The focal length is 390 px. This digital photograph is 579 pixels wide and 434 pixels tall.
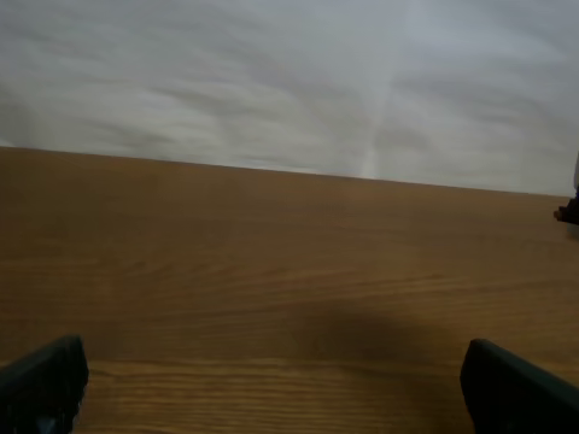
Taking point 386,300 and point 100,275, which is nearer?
point 100,275

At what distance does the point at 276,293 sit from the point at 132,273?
145mm

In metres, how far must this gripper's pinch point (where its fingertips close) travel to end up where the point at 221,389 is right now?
0.21

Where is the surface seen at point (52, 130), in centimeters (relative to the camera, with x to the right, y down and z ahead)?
(-36.4, -13.2, 57.8)

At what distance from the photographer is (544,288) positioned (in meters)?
0.48

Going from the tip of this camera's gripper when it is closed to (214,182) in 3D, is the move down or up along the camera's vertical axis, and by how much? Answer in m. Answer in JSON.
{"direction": "up", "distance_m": 0.088}

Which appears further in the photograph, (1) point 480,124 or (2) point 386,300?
(1) point 480,124

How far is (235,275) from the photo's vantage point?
402 millimetres

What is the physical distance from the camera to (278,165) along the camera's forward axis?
0.66 meters

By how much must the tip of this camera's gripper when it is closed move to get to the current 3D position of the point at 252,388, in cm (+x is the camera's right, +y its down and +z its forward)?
(-2.3, 9.3, 19.5)

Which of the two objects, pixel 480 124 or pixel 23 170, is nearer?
pixel 23 170

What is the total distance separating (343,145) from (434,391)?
0.43m

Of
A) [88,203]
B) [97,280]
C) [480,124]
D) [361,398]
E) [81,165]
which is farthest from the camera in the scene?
[480,124]

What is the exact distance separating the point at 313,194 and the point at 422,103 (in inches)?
9.32

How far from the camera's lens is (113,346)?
302 mm

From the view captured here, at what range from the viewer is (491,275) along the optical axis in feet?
1.59

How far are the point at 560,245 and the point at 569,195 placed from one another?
0.26m

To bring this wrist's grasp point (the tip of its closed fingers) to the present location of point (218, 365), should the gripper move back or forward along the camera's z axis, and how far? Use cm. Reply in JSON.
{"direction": "forward", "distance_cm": 20.7}

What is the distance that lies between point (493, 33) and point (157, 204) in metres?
0.56

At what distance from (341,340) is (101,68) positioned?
0.49 metres

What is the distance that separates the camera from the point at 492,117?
67.4 cm

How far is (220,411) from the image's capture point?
0.27 meters

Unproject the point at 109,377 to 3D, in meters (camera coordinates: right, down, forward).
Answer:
(-0.132, 0.118, 0.278)

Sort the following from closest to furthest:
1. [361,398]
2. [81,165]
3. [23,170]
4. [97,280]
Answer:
[361,398], [97,280], [23,170], [81,165]

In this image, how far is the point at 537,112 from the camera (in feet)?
2.23

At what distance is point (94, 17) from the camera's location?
0.52 metres

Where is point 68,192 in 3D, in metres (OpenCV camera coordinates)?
(-0.289, -0.032, 0.494)
